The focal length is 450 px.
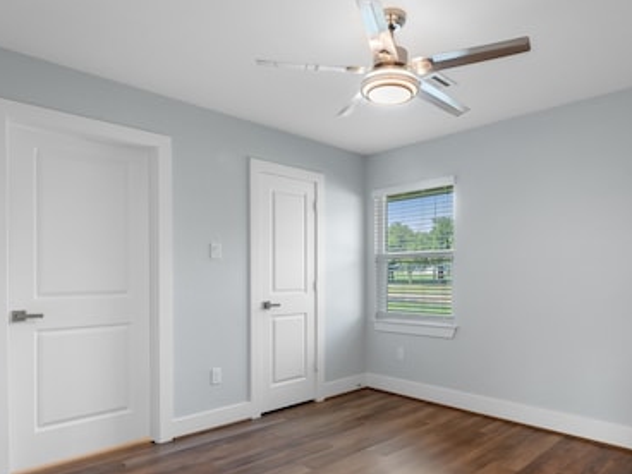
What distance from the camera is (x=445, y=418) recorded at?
11.9ft

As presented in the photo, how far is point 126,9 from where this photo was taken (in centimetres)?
247

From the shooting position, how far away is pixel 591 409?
119 inches

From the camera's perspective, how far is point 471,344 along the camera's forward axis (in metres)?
3.84

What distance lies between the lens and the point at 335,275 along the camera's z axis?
15.0ft

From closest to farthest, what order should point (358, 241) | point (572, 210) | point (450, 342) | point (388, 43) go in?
point (388, 43) < point (572, 210) < point (450, 342) < point (358, 241)

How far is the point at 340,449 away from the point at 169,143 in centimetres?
250

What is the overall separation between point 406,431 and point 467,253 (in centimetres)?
164

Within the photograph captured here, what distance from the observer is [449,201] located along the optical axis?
13.8 feet

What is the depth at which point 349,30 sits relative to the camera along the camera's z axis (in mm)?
2503

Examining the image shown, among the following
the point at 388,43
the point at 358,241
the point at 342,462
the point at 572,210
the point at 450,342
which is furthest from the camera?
the point at 358,241

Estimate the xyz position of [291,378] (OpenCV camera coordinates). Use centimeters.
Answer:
(-21, 131, 410)

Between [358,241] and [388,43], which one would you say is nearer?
[388,43]

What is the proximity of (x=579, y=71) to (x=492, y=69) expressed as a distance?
1.86 feet

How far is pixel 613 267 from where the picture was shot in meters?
3.02

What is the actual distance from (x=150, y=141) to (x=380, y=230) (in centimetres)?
239

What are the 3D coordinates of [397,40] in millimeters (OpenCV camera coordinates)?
(469, -1071, 2589)

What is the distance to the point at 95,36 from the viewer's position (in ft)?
9.02

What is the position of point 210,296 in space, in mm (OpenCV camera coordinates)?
(-807, 484, 3647)

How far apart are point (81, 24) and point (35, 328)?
178cm

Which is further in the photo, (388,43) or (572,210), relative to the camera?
(572,210)

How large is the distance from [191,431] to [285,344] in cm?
108

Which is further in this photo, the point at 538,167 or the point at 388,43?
the point at 538,167
